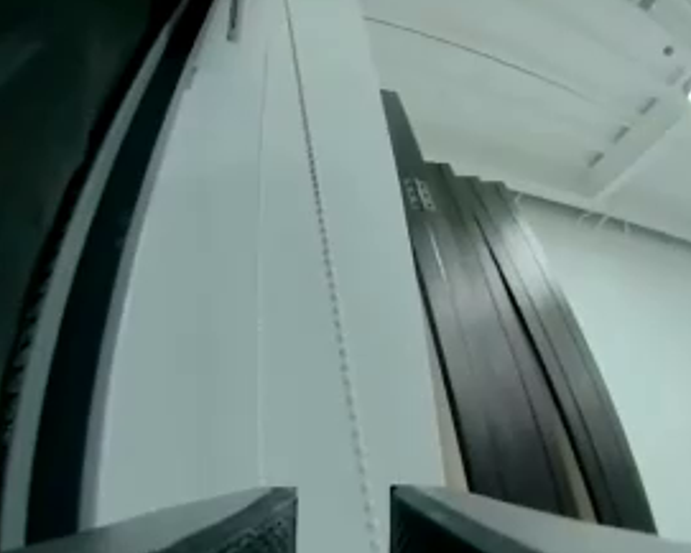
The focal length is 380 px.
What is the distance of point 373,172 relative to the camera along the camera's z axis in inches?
16.73

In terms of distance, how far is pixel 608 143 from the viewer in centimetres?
207.5

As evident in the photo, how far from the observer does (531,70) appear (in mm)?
1670

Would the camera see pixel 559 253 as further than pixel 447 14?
Yes

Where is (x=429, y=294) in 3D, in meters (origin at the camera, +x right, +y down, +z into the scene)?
(0.094, 0.020, 0.422)

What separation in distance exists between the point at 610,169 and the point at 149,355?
271.9 centimetres

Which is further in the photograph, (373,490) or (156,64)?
(156,64)

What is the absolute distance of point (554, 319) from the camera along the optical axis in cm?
63.5

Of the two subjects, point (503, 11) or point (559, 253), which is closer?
point (503, 11)

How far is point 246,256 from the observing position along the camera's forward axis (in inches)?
12.81

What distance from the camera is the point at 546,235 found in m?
2.21

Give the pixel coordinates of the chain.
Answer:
[332,276]

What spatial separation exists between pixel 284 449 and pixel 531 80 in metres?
2.08

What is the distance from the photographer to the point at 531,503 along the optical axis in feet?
1.47

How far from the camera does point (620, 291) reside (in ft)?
7.28

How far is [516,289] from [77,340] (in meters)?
0.64

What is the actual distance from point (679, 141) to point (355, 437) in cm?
287.2

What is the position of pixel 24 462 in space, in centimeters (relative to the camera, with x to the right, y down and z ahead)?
(-17.8, 10.1, 16.2)
